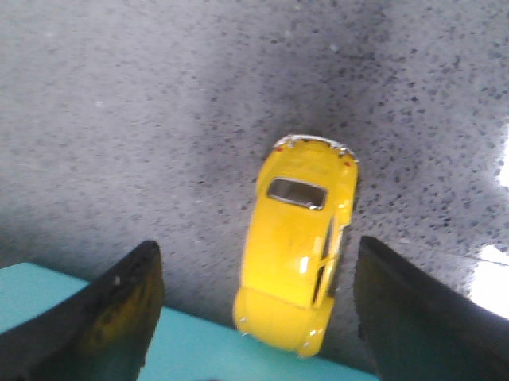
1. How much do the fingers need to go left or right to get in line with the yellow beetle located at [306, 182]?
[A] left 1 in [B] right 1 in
B
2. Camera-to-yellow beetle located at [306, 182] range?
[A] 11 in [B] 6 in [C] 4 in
B
